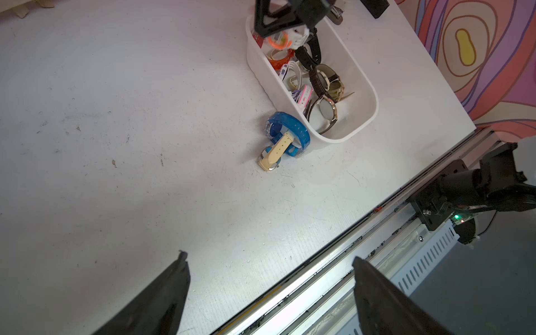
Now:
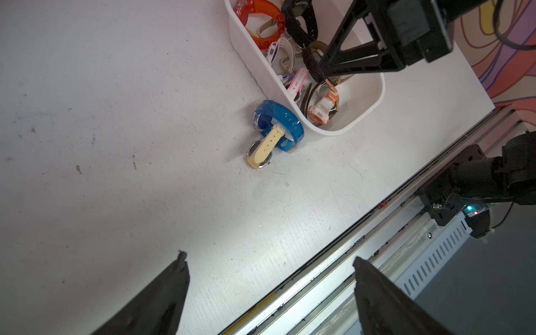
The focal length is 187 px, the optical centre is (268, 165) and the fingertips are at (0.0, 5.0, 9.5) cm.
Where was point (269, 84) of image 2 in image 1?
[280, 98]
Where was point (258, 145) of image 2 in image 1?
[270, 149]
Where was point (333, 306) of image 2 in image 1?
[334, 299]
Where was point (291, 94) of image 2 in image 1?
[300, 107]
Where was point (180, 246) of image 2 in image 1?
[199, 235]
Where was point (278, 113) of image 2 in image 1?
[288, 122]
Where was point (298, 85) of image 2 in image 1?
[306, 100]
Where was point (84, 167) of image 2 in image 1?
[119, 162]
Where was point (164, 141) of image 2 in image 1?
[188, 143]
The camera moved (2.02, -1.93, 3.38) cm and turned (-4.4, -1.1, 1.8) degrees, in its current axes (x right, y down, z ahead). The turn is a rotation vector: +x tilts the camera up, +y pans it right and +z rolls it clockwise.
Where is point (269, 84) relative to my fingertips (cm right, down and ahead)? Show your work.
Same point in image 1: (280, 98)
Lens distortion: small
Without the rotation = (280, 98) rotated by (4.4, 1.1, -1.8) degrees = (282, 81)
Disparity in x = 282 - 269 = 13 px
Pixels from centre = 282 - 268 = 14 px
Depth = (focal length * move right - pixels from centre * move ahead) / disparity = (187 * 2.02 - 14 * 3.38) / 13 = (377.74 - 47.32) / 13 = 330.42 / 13 = 25.4 cm
Right of the camera ≈ 0.1 cm
Down from the camera ≈ -10.3 cm
From the fingertips = (right, down, depth) - fingertips = (0.1, -10.3, 25.4) - (0.0, 5.0, 9.5) = (0.1, -15.3, 15.9) cm
Between the fingers? no
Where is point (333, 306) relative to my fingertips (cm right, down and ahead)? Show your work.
Same point in image 1: (334, 299)
Lens distortion: small
Without the rotation = (334, 299) rotated by (4.4, 1.1, -1.8) degrees = (338, 277)
Disparity in y = 277 - 306 = -29 px
Pixels from centre = 277 - 165 = 112 px
Depth = (focal length * move down - pixels from centre * move ahead) / disparity = (187 * (-1.93) - 112 * 3.38) / (-29) = (-360.91 - 378.56) / (-29) = -739.47 / (-29) = 25.5 cm
Right of the camera ≈ 8.8 cm
Down from the camera ≈ 18.0 cm
From the fingertips = (right, down, depth) - fingertips = (8.8, 18.0, 25.5) - (0.0, 5.0, 9.5) = (8.8, 13.0, 16.0) cm
Between the fingers? no
